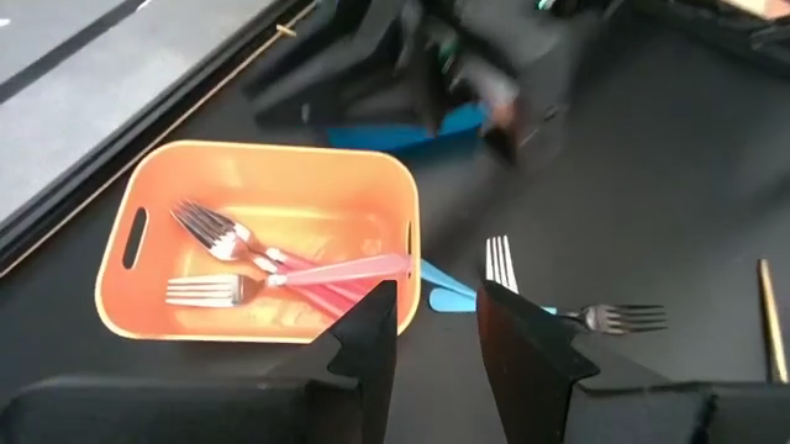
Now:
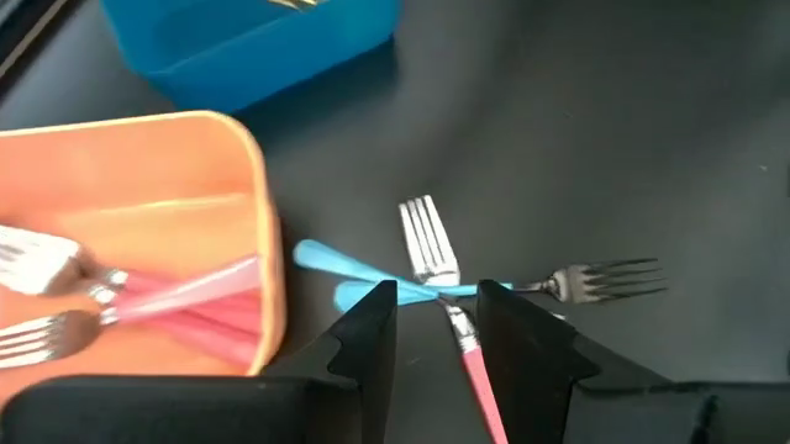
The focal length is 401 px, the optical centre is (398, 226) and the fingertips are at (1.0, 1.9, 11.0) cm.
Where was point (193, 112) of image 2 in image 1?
[372, 153]
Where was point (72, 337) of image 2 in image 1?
[239, 293]
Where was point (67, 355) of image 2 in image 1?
[234, 306]
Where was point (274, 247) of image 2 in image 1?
[417, 249]
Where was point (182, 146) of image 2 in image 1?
[353, 173]
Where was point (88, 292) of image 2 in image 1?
[254, 262]
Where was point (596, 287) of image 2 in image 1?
[617, 323]
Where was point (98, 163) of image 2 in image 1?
[289, 174]
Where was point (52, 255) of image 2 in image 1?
[230, 233]
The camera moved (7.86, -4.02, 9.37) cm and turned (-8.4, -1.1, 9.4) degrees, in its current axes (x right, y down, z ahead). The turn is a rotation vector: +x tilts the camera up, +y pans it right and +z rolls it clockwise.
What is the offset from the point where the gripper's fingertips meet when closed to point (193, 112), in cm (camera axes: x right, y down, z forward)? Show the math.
Same point in image 1: (372, 153)
Lens distortion: small
Without the rotation = (372, 153) rotated by (8.4, 1.1, -9.4) degrees = (362, 95)
Disparity in x = 362 - 193 = 169 px
Pixels from centre = 362 - 398 = -36 px
Depth = (focal length * move right - pixels from centre * move ahead) / disparity = (401 * 7.86 - (-36) * 9.37) / 169 = (3151.86 - (-337.32)) / 169 = 3489.18 / 169 = 20.6 cm
Right of the camera = (x - centre x) * depth / focal length = (193 - 398) * 20.6 / 401 = -10.5 cm
Down from the camera = (y - centre y) * depth / focal length = (112 - 226) * 20.6 / 401 = -5.9 cm
From the fingertips = (right, down, depth) - fingertips = (-10.5, -5.9, 20.6) - (1.0, 1.9, 11.0) = (-11.5, -7.8, 9.6) cm
If I closed now, would that point be between the fingertips? no
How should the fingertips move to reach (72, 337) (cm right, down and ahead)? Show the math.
Same point in image 1: (239, 293)
Lens distortion: small
Without the rotation = (239, 293) rotated by (8.4, 1.1, -9.4) degrees = (259, 257)
Disparity in x = 259 - 72 = 187 px
Pixels from centre = 259 - 398 = -139 px
Depth = (focal length * move right - pixels from centre * move ahead) / disparity = (401 * 7.86 - (-139) * 9.37) / 187 = (3151.86 - (-1302.43)) / 187 = 4454.29 / 187 = 23.8 cm
Right of the camera ~ -19.6 cm
Down from the camera ~ 6.7 cm
From the fingertips = (right, down, depth) - fingertips = (-19.6, 6.7, 23.8) - (1.0, 1.9, 11.0) = (-20.6, 4.8, 12.8) cm
If I closed now, would that point be between the fingertips? no
